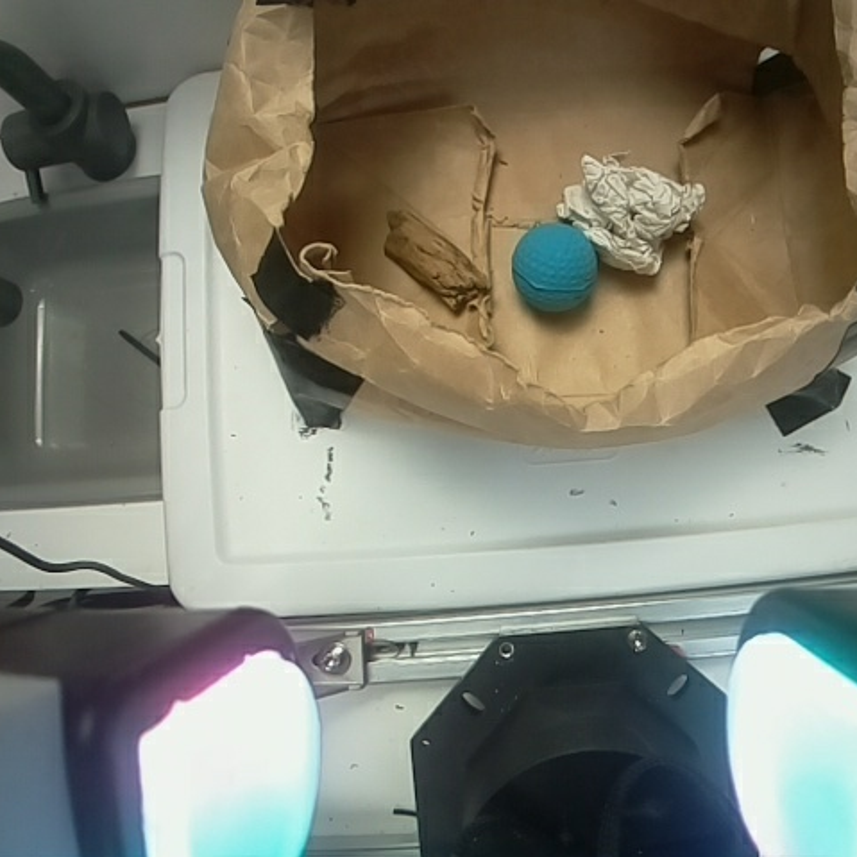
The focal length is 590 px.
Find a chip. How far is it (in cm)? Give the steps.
Pixel: (435, 253)
Edge pixels: (417, 280), (449, 242)
Apparent span = √((449 - 417)² + (280 - 242)²) = 50 px
Real span ≈ 2.4 cm
Depth = focal length · real span / apparent span = 590 · 2.4 / 50 = 28.3 cm
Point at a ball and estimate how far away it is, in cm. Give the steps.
Pixel: (553, 269)
Edge pixels: (555, 222), (555, 313)
Apparent span = 313 - 222 = 91 px
Real span ≈ 4.2 cm
Depth = focal length · real span / apparent span = 590 · 4.2 / 91 = 27.2 cm
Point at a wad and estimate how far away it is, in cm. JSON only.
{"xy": [630, 208], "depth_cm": 27.1}
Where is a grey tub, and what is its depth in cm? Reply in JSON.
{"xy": [47, 342], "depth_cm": 35.0}
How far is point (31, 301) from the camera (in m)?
0.348
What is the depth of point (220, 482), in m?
0.295
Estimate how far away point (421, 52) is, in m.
0.286
